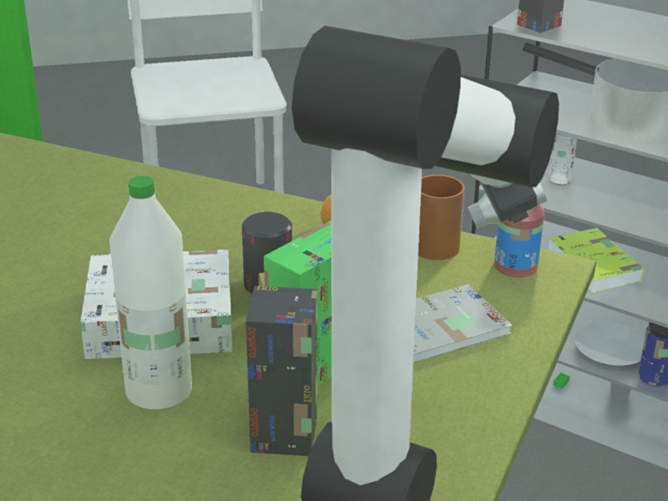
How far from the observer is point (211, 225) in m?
1.91

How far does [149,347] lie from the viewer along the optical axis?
145.5 centimetres

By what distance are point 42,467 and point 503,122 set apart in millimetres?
709

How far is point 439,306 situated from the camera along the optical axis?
1.69m

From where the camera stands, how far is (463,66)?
4.93 m

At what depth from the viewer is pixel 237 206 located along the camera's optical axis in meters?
1.97

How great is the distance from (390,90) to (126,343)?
27.01 inches

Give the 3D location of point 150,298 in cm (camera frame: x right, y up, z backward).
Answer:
(-22.4, -5.9, -141.7)

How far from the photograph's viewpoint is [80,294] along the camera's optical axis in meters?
1.73

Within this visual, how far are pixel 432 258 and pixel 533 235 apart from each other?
0.551ft

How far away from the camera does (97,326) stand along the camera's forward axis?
61.79 inches

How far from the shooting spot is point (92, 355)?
159.4 centimetres

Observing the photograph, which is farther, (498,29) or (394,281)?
(498,29)

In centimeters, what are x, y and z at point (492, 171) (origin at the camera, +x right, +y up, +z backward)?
(16.1, 8.0, -117.9)

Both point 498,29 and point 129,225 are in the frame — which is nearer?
point 129,225

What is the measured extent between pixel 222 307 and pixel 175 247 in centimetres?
21.1

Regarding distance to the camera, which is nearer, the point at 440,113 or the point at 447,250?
the point at 440,113
